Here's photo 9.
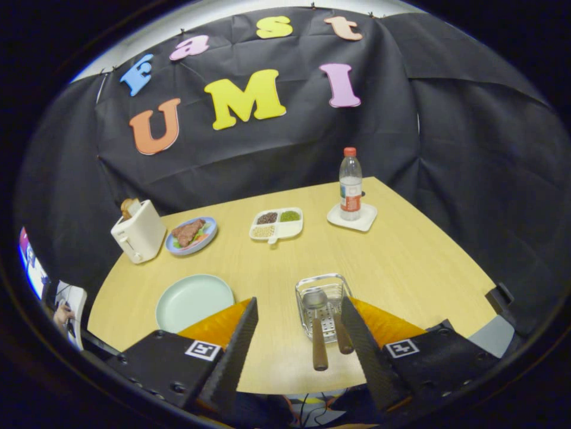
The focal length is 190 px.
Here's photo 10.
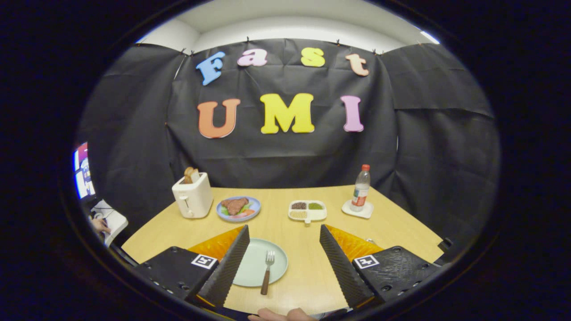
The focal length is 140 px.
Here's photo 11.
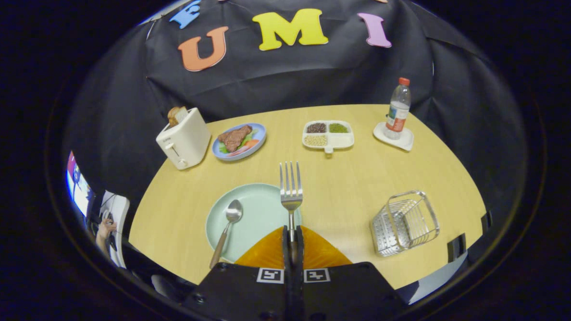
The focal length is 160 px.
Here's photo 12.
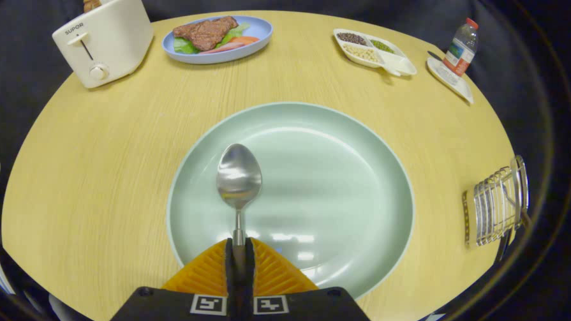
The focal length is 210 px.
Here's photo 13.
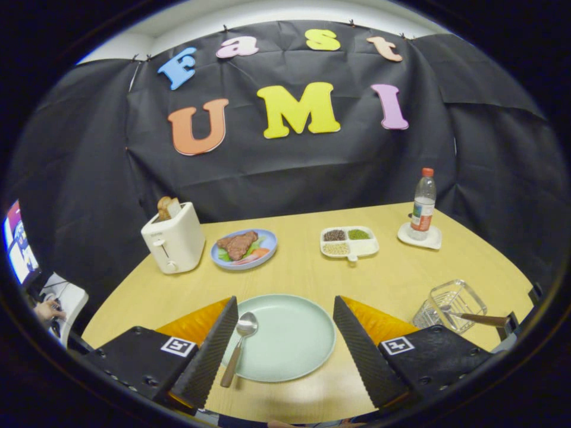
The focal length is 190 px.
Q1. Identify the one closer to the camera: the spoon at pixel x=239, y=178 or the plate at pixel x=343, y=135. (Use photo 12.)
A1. the spoon

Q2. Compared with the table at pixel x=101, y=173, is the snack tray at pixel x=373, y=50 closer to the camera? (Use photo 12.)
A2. no

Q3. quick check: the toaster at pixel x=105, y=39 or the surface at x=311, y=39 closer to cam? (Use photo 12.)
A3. the toaster at pixel x=105, y=39

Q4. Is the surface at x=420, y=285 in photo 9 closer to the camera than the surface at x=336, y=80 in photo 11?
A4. yes

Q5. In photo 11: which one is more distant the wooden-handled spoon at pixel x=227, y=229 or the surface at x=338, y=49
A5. the surface at x=338, y=49

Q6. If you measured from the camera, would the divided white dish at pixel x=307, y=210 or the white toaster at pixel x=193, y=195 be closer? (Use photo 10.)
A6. the white toaster

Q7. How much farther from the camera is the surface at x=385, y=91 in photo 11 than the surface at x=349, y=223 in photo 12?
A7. 0.518 m

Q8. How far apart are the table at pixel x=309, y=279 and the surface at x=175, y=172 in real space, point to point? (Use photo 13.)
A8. roughly 0.813 m

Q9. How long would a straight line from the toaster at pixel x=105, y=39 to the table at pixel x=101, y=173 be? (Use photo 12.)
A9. roughly 0.216 m

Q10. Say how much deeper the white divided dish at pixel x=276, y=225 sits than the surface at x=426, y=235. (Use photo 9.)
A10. roughly 0.171 m

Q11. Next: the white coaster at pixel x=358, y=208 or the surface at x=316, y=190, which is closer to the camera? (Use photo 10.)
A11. the white coaster at pixel x=358, y=208

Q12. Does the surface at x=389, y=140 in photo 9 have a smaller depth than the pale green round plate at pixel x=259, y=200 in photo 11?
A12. no

